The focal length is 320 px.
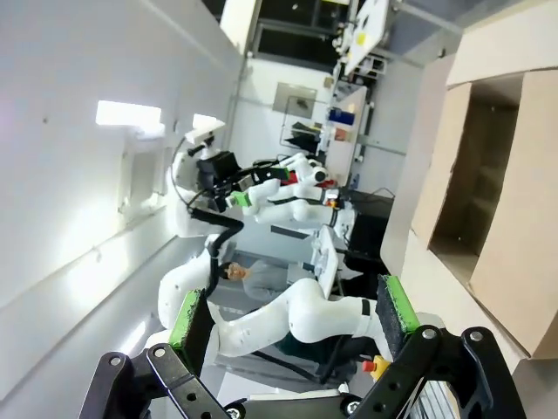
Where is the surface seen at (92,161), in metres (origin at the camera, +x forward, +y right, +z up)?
(2.176, -1.464, 0.435)

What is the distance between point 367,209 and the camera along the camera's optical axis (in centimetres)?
192.6

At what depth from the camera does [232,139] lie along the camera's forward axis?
18.879 ft

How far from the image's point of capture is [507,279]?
0.239m

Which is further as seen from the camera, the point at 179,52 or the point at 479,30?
the point at 179,52

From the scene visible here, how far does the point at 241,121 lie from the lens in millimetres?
5699

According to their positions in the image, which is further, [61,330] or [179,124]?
[179,124]

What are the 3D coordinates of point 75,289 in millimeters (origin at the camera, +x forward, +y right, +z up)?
(2201, -1682, -595)

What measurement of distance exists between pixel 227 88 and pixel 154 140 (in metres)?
2.224

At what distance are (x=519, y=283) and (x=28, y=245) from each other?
2333mm

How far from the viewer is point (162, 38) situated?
262.1 centimetres

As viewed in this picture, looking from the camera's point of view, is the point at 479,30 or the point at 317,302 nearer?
the point at 479,30

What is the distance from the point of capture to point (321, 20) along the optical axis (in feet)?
17.704

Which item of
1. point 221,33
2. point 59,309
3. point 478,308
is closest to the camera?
point 478,308

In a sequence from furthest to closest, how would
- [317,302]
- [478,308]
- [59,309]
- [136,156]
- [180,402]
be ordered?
[136,156] > [59,309] > [317,302] > [478,308] > [180,402]

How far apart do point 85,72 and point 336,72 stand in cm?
434.8

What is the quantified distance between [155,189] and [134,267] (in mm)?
900

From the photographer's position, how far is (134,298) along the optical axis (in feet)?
10.983

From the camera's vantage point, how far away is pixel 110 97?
216.9 cm

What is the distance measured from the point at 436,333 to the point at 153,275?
407.9 cm

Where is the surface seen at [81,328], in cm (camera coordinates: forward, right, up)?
(236.6, -179.1, -101.0)

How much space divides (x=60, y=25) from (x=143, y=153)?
5.453 feet

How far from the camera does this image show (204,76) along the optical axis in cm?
388.1
